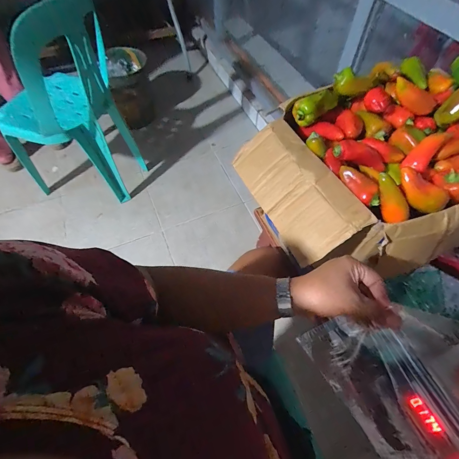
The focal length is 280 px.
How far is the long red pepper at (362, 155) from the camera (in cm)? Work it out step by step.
Endpoints: (332, 150), (384, 164)
Physical size ≈ 8.3 cm
Apparent size = sqrt((384 - 332)^2 + (164 - 150)^2) = 54 px
Depth = focal length * physical size / apparent size = 280 * 8.3 / 54 = 43.0 cm
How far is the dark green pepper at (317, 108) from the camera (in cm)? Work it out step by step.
Endpoints: (294, 120), (333, 90)
Physical size ≈ 8.7 cm
Apparent size = sqrt((333 - 294)^2 + (120 - 90)^2) = 49 px
Depth = focal length * physical size / apparent size = 280 * 8.7 / 49 = 49.7 cm
